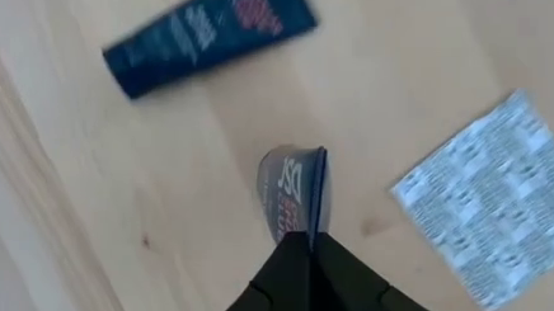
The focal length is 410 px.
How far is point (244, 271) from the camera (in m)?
0.23
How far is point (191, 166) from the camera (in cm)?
22.2
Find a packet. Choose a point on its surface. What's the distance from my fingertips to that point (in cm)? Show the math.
Where the fingertips would meet: pixel (310, 253), depth ≈ 10.9 cm
Packet: pixel (502, 197), depth ≈ 21.7 cm
Forward = object depth − fingertip depth = 21.7 − 10.9 = 10.8 cm
Right of the fingertips ≈ 11.2 cm
Down from the fingertips ≈ -1.1 cm
Distance = √(forward² + right² + down²) = √(10.8² + 11.2² + (-1.1)²) = 15.6 cm
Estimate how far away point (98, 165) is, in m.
0.22
